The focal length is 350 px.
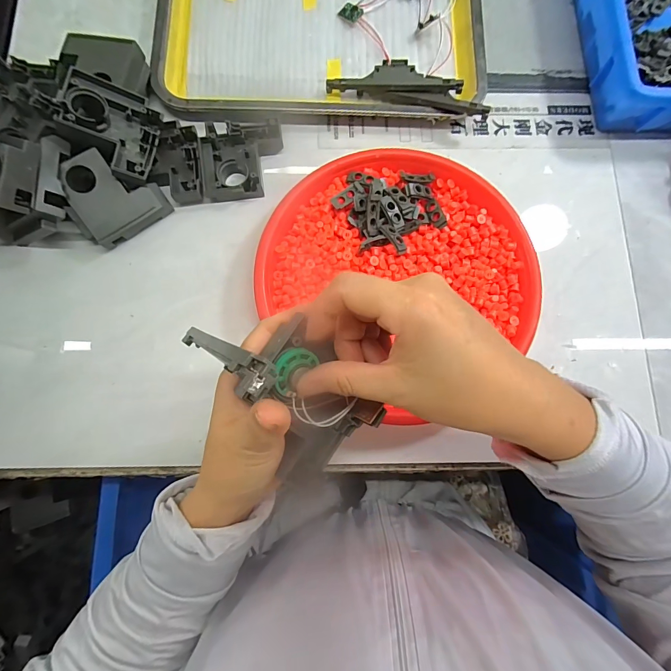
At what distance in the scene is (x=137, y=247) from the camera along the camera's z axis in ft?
1.169

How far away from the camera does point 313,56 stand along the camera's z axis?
0.392 meters

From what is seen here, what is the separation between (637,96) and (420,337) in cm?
39.3

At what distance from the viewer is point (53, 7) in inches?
15.97

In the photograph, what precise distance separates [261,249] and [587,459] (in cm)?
28.0

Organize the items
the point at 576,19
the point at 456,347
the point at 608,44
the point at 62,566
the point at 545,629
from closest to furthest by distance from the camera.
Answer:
1. the point at 456,347
2. the point at 545,629
3. the point at 608,44
4. the point at 576,19
5. the point at 62,566

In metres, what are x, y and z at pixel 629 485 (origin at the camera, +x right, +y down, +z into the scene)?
(0.161, 0.082, 0.194)

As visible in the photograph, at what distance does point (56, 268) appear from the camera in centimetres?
34.8

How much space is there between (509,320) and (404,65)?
28.9cm

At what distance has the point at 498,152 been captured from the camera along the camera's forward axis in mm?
385

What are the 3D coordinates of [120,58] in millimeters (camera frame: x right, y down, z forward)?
(-208, -268, 343)

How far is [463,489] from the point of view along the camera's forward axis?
0.472m

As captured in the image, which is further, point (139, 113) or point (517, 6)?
point (517, 6)

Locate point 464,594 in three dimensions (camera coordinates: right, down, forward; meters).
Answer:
(0.073, 0.147, 0.201)

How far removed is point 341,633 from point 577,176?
45.9 centimetres

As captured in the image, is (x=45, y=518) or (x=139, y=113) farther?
(x=45, y=518)

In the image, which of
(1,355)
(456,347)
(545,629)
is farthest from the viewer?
(1,355)

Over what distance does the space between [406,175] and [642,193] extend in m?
0.261

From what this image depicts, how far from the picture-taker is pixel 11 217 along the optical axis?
32.1 cm

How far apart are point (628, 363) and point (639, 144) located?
0.251m

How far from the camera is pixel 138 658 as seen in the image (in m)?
0.229

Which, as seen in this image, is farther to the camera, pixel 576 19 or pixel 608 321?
pixel 576 19

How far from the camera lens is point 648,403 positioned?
0.339 metres
